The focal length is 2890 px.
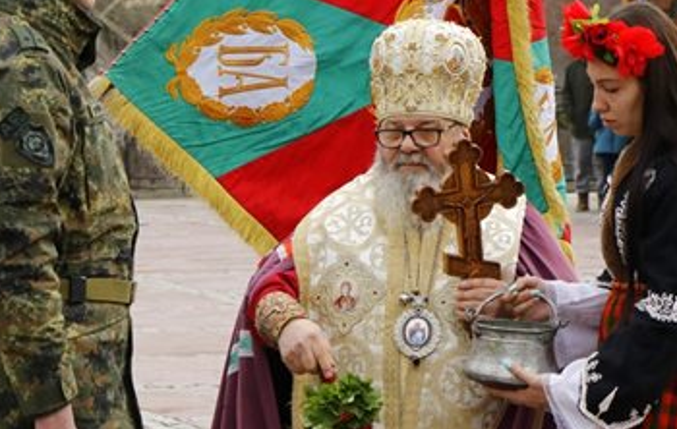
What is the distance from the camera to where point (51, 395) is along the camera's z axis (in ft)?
16.1

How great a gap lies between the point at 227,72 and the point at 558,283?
5.23 feet

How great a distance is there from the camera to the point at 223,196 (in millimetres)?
7096

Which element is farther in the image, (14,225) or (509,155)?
(509,155)

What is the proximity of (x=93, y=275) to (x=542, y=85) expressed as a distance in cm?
211

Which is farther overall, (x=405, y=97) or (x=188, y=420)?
(x=188, y=420)

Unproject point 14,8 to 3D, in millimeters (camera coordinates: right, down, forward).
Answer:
(-573, -364, 5107)

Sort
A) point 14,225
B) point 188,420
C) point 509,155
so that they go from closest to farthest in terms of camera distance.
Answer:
point 14,225 < point 509,155 < point 188,420

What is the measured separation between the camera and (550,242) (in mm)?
6130

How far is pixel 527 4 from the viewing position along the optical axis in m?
7.00

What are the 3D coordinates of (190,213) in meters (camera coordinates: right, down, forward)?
(-1.42, -0.01, 27.70)

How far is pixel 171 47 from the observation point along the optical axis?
7148 millimetres

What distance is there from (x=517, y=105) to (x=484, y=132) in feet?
0.51

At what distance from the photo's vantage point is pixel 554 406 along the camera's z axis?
5.59 meters

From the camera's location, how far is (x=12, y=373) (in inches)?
193

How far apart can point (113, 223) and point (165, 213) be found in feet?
75.0

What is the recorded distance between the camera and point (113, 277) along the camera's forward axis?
508cm

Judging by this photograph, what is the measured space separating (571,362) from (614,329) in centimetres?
15

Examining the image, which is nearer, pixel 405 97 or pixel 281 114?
pixel 405 97

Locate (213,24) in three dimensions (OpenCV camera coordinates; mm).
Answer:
(-310, -474, 7182)

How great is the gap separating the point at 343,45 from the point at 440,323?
1.39 m

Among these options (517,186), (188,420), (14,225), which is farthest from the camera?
(188,420)

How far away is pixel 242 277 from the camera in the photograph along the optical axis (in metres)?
18.8
